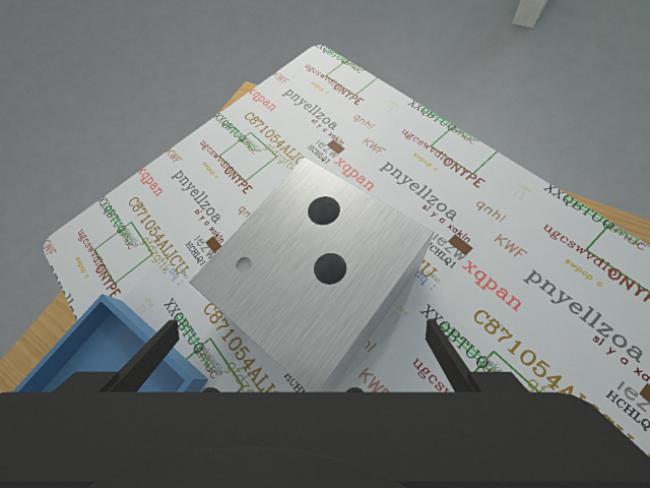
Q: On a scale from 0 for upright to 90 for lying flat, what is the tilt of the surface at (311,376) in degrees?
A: 90°
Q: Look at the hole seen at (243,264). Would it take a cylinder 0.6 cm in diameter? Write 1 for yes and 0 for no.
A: 1
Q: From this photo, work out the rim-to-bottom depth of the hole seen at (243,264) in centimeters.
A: 0.3 cm
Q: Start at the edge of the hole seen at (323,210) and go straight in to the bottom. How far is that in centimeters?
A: 3.7 cm
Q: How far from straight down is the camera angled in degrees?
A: 25°
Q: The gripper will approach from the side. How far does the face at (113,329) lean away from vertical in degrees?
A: 90°
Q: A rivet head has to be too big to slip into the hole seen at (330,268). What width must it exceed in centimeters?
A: 2.4 cm
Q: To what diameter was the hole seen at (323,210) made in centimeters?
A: 2.6 cm
